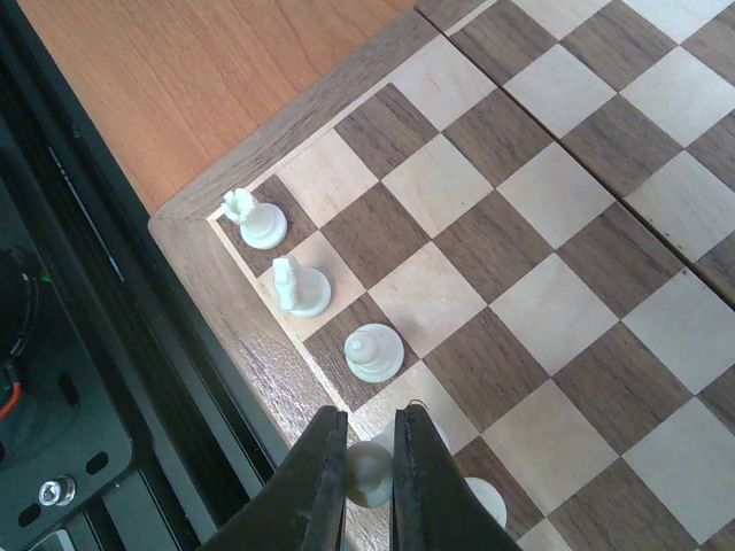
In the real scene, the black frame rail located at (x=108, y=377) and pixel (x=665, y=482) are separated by 21.2 centimetres, point to point.
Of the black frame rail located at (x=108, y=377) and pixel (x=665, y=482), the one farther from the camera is the black frame rail located at (x=108, y=377).
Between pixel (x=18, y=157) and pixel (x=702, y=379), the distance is 32.0 centimetres.
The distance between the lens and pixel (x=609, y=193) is 15.6 centimetres.
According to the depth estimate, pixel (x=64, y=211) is 23.1 centimetres from the camera.
